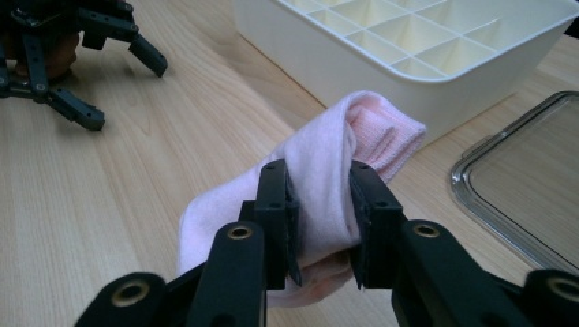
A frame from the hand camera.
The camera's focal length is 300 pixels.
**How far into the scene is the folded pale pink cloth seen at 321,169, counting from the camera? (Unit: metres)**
The camera is 0.084 m from the folded pale pink cloth seen at 321,169.

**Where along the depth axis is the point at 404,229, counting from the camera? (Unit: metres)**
About 0.067 m from the camera.

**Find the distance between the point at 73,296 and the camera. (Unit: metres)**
The point at 73,296 sits about 0.171 m away.

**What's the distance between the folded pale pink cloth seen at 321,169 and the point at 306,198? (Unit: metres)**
approx 0.009 m

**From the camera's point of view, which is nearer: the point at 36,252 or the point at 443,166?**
The point at 36,252 is the nearer one.

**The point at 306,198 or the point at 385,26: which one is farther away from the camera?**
Probably the point at 385,26.

